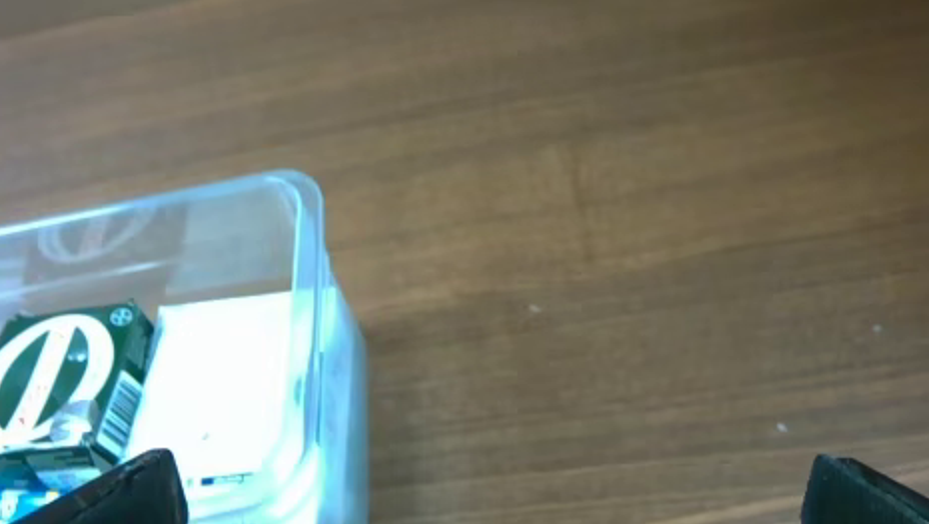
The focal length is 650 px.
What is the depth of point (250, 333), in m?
0.27
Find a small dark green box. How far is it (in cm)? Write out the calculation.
Location: (40, 425)
Opposite edges: (19, 486), (68, 313)
Apparent size = √((68 - 19)² + (486 - 313)²) = 180 px
True size ≈ 6.8 cm
Depth = focal length · true size / apparent size = 650 · 6.8 / 180 = 24.6 cm
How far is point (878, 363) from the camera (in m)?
0.28
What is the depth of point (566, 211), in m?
0.35
